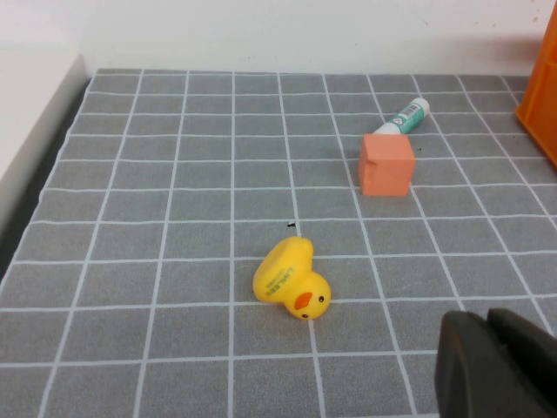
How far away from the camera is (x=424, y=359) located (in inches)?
12.18

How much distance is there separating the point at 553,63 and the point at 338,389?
356 millimetres

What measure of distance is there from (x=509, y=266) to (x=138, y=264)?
0.258 m

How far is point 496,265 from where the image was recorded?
37.1 centimetres

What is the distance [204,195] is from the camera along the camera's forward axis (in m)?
0.423

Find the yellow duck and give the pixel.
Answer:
(291, 279)

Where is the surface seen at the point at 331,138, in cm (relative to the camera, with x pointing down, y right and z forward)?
(-7.4, 5.2, 49.4)

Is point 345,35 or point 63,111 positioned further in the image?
point 345,35

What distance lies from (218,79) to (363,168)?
23.7cm

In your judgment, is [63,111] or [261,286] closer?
[261,286]

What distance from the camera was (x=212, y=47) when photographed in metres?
0.589

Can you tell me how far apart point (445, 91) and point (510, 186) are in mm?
171

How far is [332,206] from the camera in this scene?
41.6cm

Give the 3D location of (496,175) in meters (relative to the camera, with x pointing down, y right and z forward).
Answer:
(-0.036, 0.190, 0.455)

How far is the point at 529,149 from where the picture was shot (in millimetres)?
488

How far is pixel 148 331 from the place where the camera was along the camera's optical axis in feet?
1.050

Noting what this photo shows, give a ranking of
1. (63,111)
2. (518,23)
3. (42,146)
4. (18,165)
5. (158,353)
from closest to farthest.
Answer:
1. (158,353)
2. (18,165)
3. (42,146)
4. (63,111)
5. (518,23)

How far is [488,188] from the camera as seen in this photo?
44.0 centimetres
